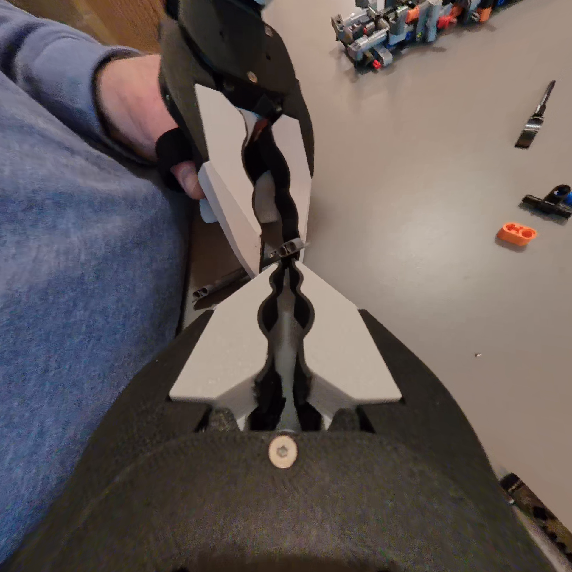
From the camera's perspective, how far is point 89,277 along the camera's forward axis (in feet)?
0.41

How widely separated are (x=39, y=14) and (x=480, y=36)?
1007 mm

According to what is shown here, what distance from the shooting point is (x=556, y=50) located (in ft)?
0.59

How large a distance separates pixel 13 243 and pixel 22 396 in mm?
66

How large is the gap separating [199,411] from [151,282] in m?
0.12

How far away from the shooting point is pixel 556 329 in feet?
0.40

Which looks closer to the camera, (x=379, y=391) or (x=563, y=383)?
(x=379, y=391)

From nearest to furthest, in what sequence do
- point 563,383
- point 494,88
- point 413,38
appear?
1. point 563,383
2. point 494,88
3. point 413,38

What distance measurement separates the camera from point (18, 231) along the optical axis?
0.11m

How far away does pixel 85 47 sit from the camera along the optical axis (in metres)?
0.17

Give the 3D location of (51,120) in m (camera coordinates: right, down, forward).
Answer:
(-0.134, -0.095, 0.137)

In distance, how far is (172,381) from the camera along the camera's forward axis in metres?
0.07

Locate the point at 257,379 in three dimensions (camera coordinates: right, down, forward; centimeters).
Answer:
(-0.8, 2.7, 6.9)

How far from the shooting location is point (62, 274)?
11.7 cm

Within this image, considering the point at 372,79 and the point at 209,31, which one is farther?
the point at 372,79

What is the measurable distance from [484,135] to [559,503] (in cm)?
21.3

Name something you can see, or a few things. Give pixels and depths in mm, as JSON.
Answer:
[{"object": "grey bent lego beam", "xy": [290, 247], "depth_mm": 144}]

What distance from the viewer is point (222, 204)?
12.5 centimetres
